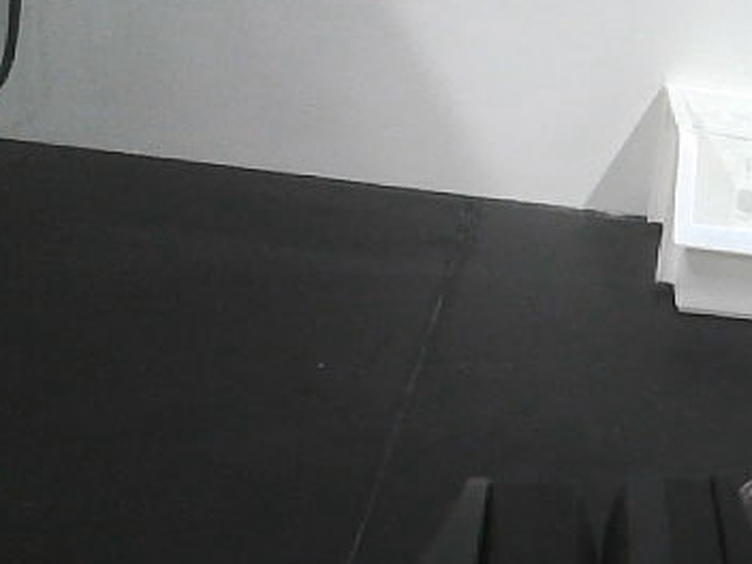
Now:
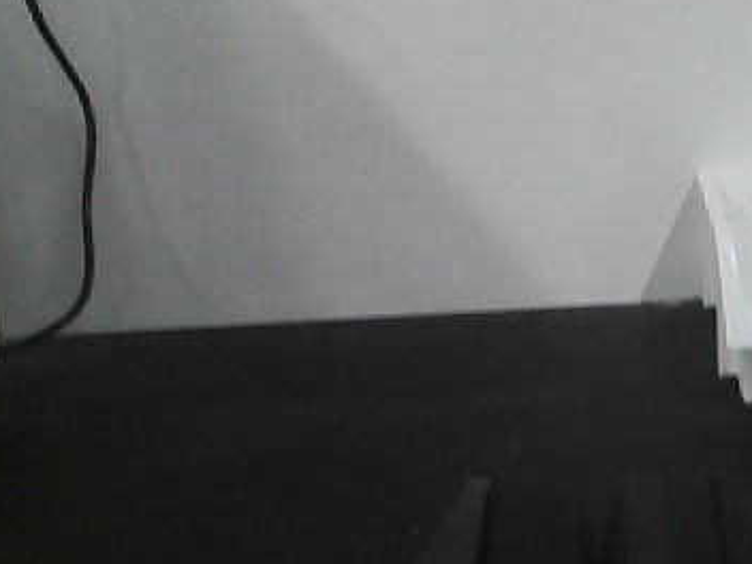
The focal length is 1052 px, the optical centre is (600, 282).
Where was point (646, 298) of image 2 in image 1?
[590, 205]
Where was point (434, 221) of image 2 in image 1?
[386, 83]
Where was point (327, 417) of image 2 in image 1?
[241, 251]
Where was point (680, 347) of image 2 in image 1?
[619, 254]
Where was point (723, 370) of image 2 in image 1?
[659, 279]
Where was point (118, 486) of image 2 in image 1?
[3, 274]
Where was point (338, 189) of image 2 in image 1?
[290, 29]
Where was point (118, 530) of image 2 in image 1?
out of view
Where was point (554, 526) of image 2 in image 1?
on the gripper
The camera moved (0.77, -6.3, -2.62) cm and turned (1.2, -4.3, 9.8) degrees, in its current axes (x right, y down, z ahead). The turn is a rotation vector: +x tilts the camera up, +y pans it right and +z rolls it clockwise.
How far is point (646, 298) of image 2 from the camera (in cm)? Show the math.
In image 1: (590, 205)
Lens distortion: small
Without the rotation = (590, 205) rotated by (-1.2, 4.3, -9.8) degrees = (658, 223)
Disparity in y = 223 - 298 = -75 px
Pixels from centre = 223 - 282 = -59 px
Depth = (focal length * move down - pixels from centre * move ahead) / disparity = (1052 * (-6.3) - (-59) * (-2.62)) / (-75) = (-6627.6 - 154.58) / (-75) = -6782.18 / (-75) = 90.4 cm
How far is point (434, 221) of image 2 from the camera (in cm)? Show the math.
In image 1: (386, 83)
Lens distortion: small
Without the rotation = (386, 83) rotated by (-1.2, 4.3, -9.8) degrees = (439, 140)
Disparity in y = 140 - 221 = -81 px
Pixels from centre = 140 - 282 = -142 px
Depth = (focal length * move down - pixels from centre * move ahead) / disparity = (1052 * (-6.3) - (-142) * (-2.62)) / (-81) = (-6627.6 - 372.04) / (-81) = -6999.64 / (-81) = 86.4 cm
